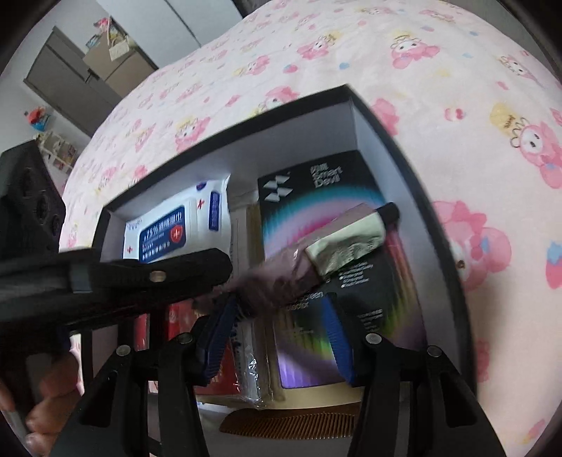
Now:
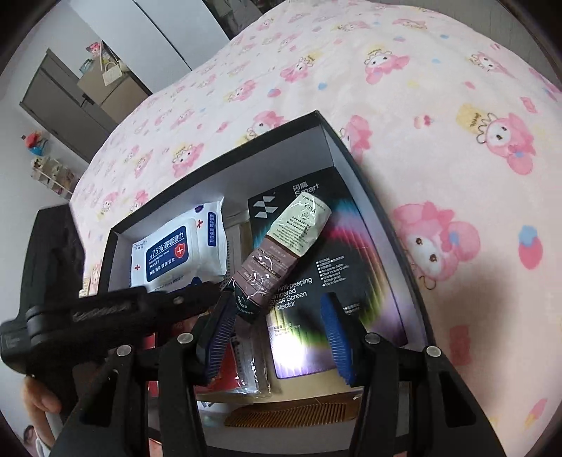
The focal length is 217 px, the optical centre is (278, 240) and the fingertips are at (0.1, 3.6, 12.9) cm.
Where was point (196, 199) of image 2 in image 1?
[198, 175]
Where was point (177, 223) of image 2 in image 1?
[175, 202]
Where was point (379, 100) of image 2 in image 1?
[407, 86]
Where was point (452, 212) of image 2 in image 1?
[485, 216]
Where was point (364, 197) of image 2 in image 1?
[397, 184]
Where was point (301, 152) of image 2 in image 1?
[323, 129]
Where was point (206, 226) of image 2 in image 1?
[208, 208]
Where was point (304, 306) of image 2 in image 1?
[319, 308]
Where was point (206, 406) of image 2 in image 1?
[204, 405]
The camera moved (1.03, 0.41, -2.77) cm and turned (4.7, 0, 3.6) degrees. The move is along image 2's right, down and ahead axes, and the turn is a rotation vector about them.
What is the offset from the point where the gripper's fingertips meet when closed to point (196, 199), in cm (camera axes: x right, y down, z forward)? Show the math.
In image 1: (198, 175)
Lens distortion: small
With the camera's turn undone = (198, 175) rotated by (-4.7, 0, -3.6) degrees = (196, 199)
Disparity in x = 196 - 196 = 0 px, too small to triangulate
Depth ≈ 22.3 cm
Right of the camera ≈ -9.0 cm
Down from the camera ≈ -4.5 cm
From the fingertips = (right, down, depth) - fingertips = (-9.0, -4.5, 22.3) - (0.1, 3.6, 12.9) = (-9.1, -8.1, 9.4) cm
Between the fingers? no
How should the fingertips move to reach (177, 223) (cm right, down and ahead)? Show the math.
In image 1: (175, 202)
Lens distortion: small
With the camera's turn undone = (175, 202) rotated by (-4.7, 0, -3.6) degrees = (174, 227)
Disparity in y = 227 - 223 = 4 px, too small to triangulate
Depth ≈ 23.0 cm
Right of the camera ≈ -11.5 cm
Down from the camera ≈ -2.0 cm
From the fingertips = (right, down, depth) - fingertips = (-11.5, -2.0, 23.0) - (0.1, 3.6, 12.9) = (-11.6, -5.6, 10.1) cm
Between the fingers? no
